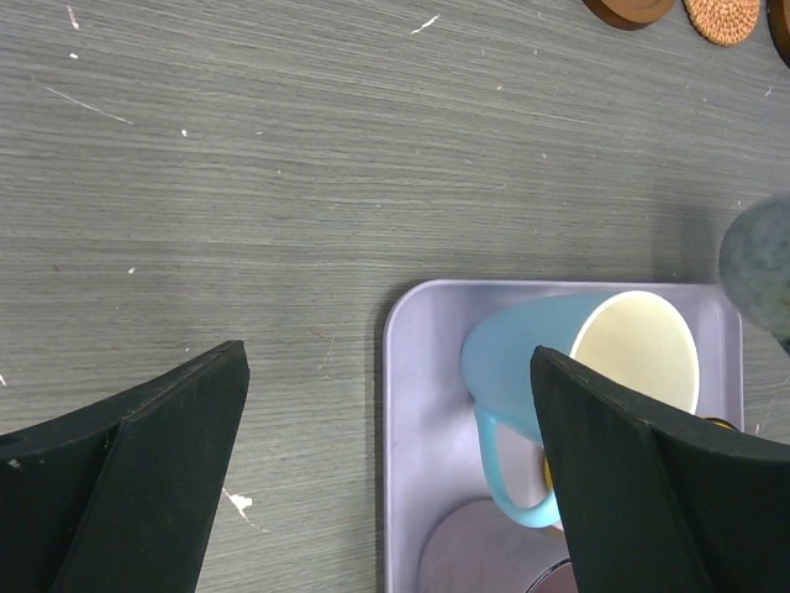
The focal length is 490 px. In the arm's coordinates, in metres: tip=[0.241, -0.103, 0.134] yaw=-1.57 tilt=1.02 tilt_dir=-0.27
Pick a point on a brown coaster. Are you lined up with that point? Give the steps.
Brown coaster: pixel (722, 21)
Where the gripper would land if lowered vertically: (300, 345)
Error right in the image ≈ 0.339 m
Error up in the image ≈ 0.268 m
Image right, in the arm's axes = (cos(yaw), sin(yaw)) = (cos(-1.57), sin(-1.57)) = (0.001, -1.000)
Image up, in the arm's axes = (-sin(yaw), cos(yaw)) = (1.000, 0.001)
Move = error right * image right + error up * image up = 0.339 * (0.001, -1.000) + 0.268 * (1.000, 0.001) = (0.268, -0.339) m
Target = tip + move = (0.241, -0.103) + (0.268, -0.339) = (0.509, -0.442) m
Distance to move = sqrt(0.268^2 + (-0.339)^2) = 0.432 m
Lined up (within 0.02 m)? 0.432 >= 0.02, so no
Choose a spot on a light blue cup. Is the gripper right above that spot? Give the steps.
Light blue cup: pixel (630, 336)
Where the gripper would land if lowered vertically: (300, 345)
Error right in the image ≈ 0.145 m
Error up in the image ≈ 0.007 m
Image right, in the arm's axes = (cos(yaw), sin(yaw)) = (cos(-1.57), sin(-1.57)) = (0.001, -1.000)
Image up, in the arm's axes = (-sin(yaw), cos(yaw)) = (1.000, 0.001)
Move = error right * image right + error up * image up = 0.145 * (0.001, -1.000) + 0.007 * (1.000, 0.001) = (0.007, -0.145) m
Target = tip + move = (0.241, -0.103) + (0.007, -0.145) = (0.248, -0.248) m
Distance to move = sqrt(0.007^2 + (-0.145)^2) = 0.145 m
Lined up (within 0.02 m)? 0.145 >= 0.02, so no
